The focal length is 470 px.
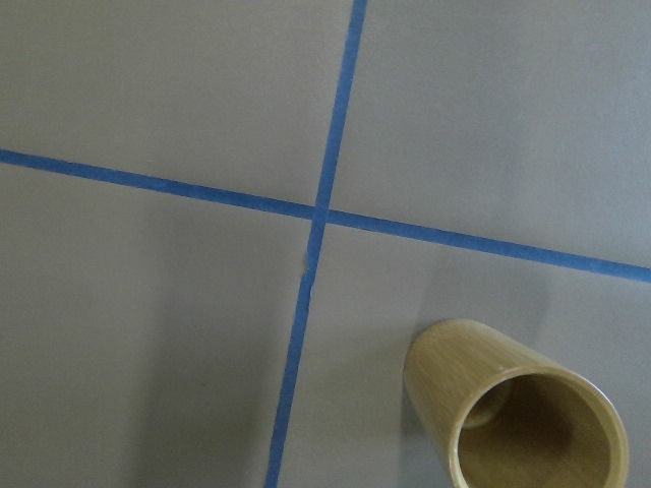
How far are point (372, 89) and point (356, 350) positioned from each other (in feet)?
0.62

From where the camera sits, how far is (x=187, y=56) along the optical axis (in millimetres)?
345

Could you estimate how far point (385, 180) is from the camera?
34.2 cm

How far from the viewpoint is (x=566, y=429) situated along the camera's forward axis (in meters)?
0.26

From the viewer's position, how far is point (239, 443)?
0.34 meters

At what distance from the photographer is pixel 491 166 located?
0.34 meters

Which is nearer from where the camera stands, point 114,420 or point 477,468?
point 477,468

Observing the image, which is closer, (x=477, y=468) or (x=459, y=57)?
(x=477, y=468)

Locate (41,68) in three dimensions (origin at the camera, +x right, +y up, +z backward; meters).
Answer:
(-0.212, 0.129, -0.347)

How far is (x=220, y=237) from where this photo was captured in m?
0.34

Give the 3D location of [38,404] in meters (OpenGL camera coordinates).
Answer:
(-0.213, -0.120, -0.346)

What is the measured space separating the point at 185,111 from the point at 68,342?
0.625 feet

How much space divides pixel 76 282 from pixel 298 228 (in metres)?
0.17

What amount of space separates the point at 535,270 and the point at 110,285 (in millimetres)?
310

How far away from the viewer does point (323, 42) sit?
343mm

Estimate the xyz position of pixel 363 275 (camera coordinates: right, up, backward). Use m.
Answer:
(0.027, -0.024, -0.342)

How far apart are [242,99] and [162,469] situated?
0.911 ft

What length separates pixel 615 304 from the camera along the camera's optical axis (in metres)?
0.34

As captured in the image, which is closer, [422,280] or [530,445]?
[530,445]

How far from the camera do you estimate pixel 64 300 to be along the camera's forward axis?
0.35 metres

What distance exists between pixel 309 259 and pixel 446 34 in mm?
191
